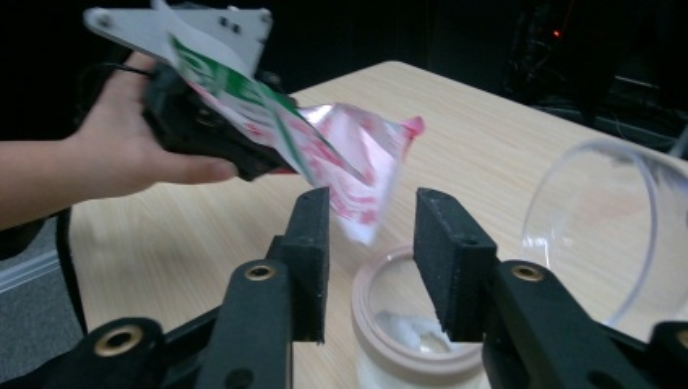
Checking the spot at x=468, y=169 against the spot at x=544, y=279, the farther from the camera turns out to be the spot at x=468, y=169.
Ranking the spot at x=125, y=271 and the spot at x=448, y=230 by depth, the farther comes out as the spot at x=125, y=271.
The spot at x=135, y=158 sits 0.23 metres from the camera.
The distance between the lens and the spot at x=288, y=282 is 0.07 metres.
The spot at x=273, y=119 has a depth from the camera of 0.19 metres.
